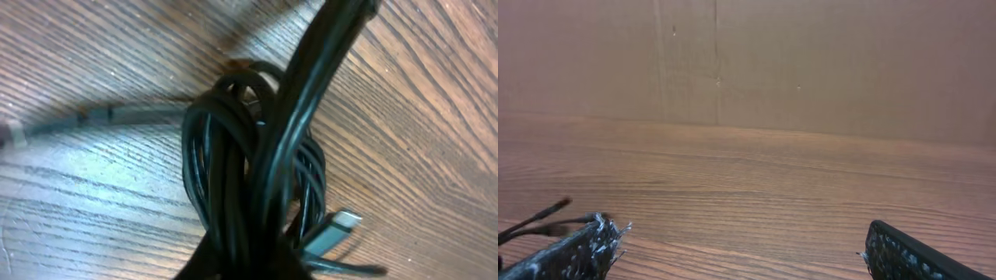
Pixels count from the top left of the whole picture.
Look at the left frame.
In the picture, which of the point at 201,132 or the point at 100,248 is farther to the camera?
the point at 100,248

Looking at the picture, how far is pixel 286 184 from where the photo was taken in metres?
0.070

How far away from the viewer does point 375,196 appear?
171 mm

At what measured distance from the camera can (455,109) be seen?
15.3cm

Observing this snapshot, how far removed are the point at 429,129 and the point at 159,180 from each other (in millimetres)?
165

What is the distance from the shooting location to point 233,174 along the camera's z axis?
0.074 m

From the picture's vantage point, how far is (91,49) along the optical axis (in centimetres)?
10.9

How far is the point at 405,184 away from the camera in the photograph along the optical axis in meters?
0.171

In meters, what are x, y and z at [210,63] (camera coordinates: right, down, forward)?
(-0.019, -0.036, 0.119)

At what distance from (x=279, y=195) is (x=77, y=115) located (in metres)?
0.106

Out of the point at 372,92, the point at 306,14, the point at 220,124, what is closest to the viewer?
the point at 220,124

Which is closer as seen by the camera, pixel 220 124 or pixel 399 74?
pixel 220 124

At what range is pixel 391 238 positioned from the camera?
0.629 feet

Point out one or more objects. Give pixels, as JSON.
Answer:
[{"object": "cables", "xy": [226, 170]}]

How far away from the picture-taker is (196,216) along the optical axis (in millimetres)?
154

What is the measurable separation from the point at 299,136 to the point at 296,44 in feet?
0.241

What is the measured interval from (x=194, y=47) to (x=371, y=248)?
0.189 meters

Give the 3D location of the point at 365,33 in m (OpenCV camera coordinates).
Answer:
(0.058, -0.053, 0.125)
